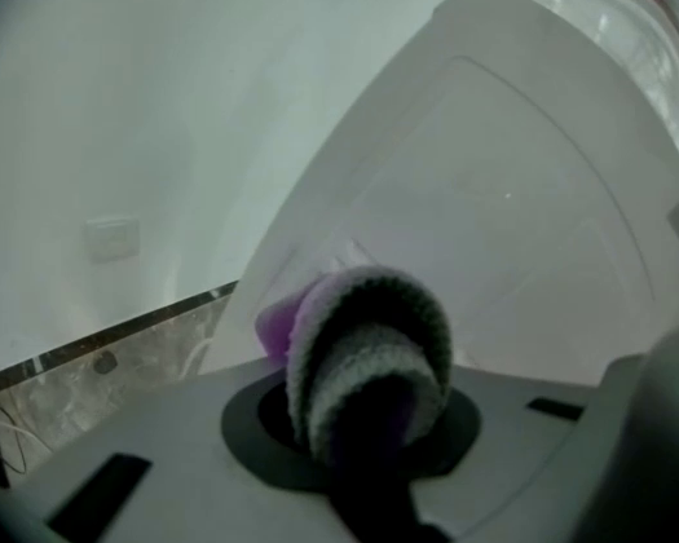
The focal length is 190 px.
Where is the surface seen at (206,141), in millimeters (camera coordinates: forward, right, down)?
(237, -215, -200)

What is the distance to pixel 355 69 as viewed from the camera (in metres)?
0.279

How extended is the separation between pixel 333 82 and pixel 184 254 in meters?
0.499

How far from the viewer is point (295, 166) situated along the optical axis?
0.437 m

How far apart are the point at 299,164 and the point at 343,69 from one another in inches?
9.55

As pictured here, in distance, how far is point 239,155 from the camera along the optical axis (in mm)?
306

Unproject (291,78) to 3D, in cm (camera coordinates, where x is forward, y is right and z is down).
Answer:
(23.2, -8.5, -31.9)

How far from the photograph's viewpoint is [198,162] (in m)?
0.255

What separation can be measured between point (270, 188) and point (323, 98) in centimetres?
24.0

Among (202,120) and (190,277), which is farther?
(190,277)

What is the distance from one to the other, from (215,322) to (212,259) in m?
0.284

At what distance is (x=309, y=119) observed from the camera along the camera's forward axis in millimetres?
338

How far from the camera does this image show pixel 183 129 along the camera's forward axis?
192 millimetres

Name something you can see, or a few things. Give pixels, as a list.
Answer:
- purple cloth (364,360)

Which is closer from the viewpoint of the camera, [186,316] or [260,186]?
[260,186]

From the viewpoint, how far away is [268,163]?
37.3 cm

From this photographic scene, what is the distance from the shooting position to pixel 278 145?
0.348m
